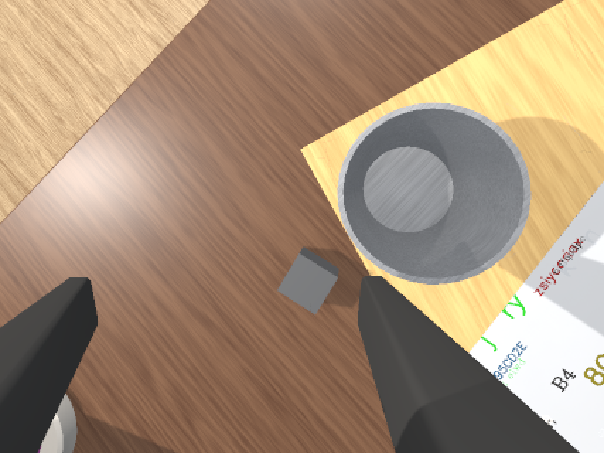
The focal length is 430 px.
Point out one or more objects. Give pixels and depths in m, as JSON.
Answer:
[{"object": "cube", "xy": [309, 281], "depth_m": 0.285}, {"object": "cup", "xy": [433, 193], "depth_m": 0.296}]

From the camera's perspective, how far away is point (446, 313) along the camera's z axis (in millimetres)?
309

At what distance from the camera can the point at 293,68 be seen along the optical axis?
11.73 inches

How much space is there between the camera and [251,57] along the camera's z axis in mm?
299

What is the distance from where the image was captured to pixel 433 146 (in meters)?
0.280

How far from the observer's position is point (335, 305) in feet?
1.034

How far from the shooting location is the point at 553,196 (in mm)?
294

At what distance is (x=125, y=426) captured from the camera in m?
0.341
